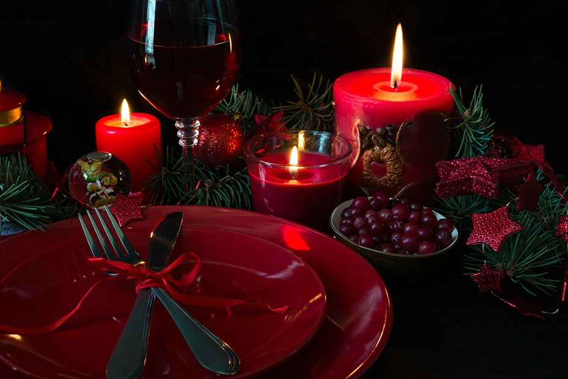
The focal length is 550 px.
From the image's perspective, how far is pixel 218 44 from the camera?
0.50 metres

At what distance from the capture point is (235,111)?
71cm

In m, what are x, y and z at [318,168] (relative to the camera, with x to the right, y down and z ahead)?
(0.03, -0.02, 0.54)

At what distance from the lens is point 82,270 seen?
432mm

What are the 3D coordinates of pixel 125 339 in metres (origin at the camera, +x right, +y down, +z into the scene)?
(-0.10, 0.09, 0.35)

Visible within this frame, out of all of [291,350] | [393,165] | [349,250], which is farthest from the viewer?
[393,165]

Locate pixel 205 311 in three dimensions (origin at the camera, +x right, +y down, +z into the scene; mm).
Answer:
(-57, 89, 398)

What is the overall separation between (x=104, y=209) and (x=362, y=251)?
0.78 feet

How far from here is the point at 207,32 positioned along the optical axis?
0.49 m

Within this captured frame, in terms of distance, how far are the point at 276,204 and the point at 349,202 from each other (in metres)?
0.07

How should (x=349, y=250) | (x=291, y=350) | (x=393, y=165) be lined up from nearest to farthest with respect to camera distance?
(x=291, y=350), (x=349, y=250), (x=393, y=165)

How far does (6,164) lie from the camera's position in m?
0.53

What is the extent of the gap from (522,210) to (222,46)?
1.03 feet

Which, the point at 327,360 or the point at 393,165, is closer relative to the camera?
the point at 327,360

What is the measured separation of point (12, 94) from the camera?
0.59 m

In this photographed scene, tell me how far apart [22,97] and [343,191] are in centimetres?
36

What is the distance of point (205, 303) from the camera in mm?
384

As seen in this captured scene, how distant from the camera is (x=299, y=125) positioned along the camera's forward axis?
73cm

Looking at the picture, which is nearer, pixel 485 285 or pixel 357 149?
pixel 485 285

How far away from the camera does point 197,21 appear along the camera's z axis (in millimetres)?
489

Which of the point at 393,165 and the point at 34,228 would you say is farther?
the point at 393,165

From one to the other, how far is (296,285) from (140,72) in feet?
0.82

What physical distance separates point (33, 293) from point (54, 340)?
0.06 meters
